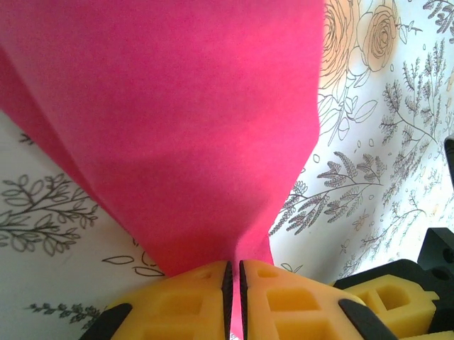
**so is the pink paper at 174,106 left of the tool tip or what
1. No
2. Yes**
2.

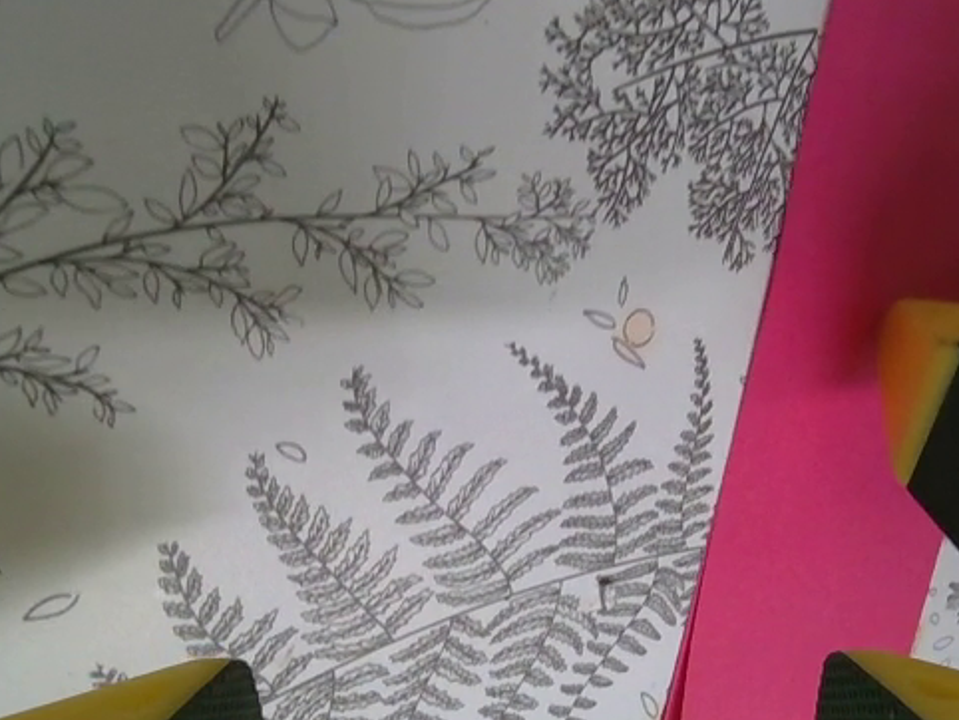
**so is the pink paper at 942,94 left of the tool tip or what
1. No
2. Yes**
1.

